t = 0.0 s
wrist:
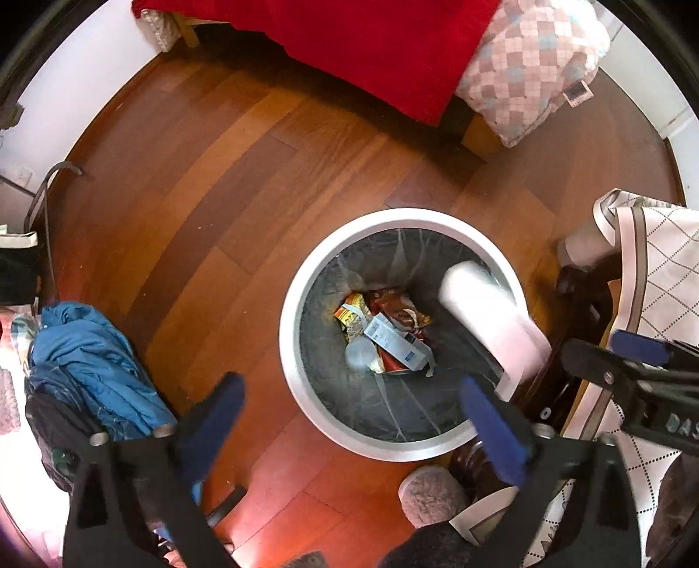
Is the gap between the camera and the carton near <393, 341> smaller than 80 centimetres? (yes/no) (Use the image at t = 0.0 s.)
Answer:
Yes.
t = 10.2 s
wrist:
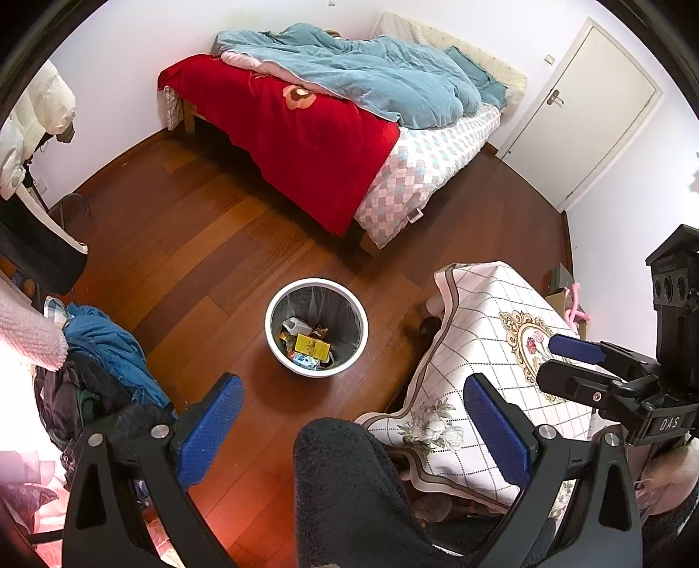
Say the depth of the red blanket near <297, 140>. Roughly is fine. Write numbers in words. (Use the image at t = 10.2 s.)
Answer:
Seventy-eight centimetres.
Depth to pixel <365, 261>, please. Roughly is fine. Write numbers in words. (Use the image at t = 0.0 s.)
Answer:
Thirty-one centimetres.
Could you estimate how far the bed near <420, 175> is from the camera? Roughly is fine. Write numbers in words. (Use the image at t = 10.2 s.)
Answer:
Sixty-nine centimetres.
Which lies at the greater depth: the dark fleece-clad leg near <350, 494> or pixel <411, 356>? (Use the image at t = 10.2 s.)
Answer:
Pixel <411, 356>.
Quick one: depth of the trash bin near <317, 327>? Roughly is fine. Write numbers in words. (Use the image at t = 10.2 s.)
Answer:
Eighty-one centimetres.
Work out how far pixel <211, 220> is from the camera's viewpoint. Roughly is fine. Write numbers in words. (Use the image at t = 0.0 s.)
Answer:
Fifty-two centimetres.
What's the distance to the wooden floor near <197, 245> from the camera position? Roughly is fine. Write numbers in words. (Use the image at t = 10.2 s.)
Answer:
Eighty-nine centimetres.
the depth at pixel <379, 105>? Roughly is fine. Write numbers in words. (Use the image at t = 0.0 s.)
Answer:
Fifty-five centimetres.
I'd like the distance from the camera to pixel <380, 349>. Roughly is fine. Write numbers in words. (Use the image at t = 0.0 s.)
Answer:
Forty-three centimetres.
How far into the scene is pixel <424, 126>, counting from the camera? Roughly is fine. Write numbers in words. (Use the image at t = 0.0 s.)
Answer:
Fifty-four centimetres.
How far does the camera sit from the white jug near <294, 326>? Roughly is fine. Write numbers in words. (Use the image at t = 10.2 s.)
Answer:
Seventy-four centimetres.
